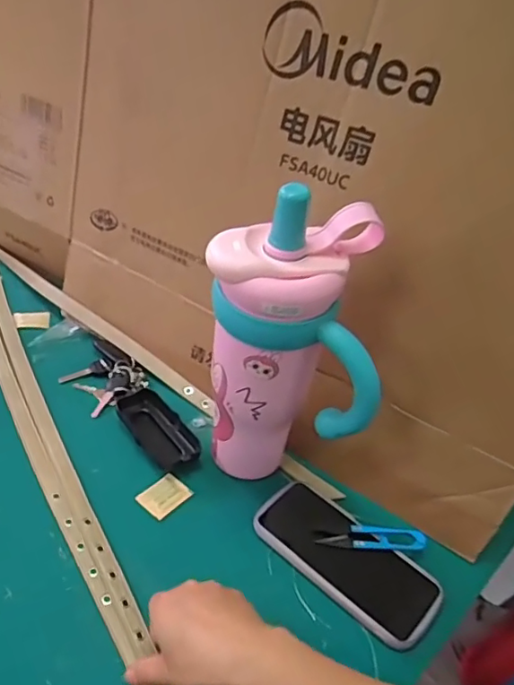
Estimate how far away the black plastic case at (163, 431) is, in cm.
61.5
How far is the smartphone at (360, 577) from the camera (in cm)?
52.2
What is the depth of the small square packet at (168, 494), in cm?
56.6
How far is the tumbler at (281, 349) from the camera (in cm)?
49.5
